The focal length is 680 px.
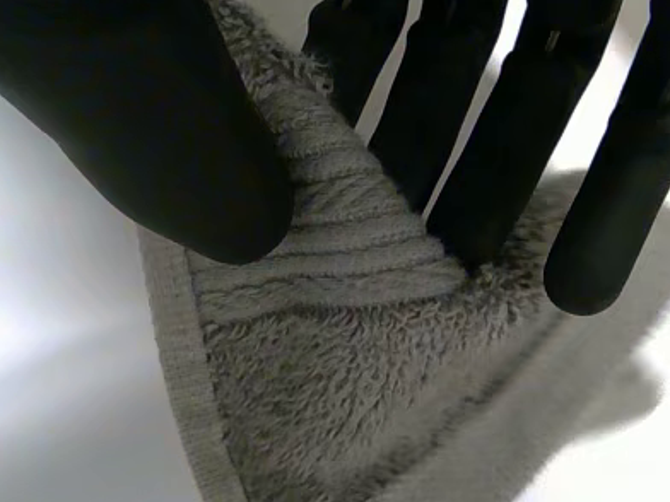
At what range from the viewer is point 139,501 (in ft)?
0.76

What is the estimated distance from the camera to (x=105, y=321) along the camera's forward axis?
253 millimetres

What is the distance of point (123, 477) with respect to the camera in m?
0.23

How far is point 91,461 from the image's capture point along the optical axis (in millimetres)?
230
